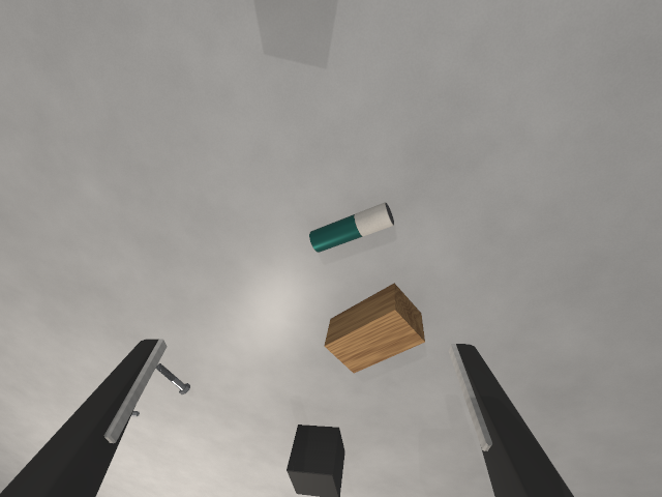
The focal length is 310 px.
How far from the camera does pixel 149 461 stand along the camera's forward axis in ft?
1.366

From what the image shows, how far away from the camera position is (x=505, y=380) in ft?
0.787

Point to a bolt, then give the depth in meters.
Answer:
(174,379), 0.300 meters

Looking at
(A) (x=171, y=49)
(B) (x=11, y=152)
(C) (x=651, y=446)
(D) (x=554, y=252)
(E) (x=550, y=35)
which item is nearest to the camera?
(E) (x=550, y=35)

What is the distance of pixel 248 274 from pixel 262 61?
0.136 metres

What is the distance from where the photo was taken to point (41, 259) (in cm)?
25.4

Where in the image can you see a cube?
(317,461)

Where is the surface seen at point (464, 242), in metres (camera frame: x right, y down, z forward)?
(0.081, -0.003, 0.188)

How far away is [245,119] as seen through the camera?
0.565 feet

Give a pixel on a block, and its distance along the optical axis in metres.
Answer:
(374,329), 0.199 metres

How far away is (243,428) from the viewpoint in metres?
0.336

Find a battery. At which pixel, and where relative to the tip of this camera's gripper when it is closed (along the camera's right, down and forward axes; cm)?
[352,228], offset (2.1, -4.6, 6.7)

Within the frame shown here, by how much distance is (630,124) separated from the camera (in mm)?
146

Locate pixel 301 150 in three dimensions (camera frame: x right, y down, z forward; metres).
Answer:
(-0.017, -0.055, 0.176)

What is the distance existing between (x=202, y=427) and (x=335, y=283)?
26.3 centimetres

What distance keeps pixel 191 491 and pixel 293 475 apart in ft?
0.889

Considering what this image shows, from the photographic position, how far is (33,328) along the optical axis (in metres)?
0.305

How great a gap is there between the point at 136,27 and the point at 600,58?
21.9 cm

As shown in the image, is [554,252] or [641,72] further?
[554,252]

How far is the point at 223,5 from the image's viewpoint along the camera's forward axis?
14.7 centimetres

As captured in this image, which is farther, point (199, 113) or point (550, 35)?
point (199, 113)
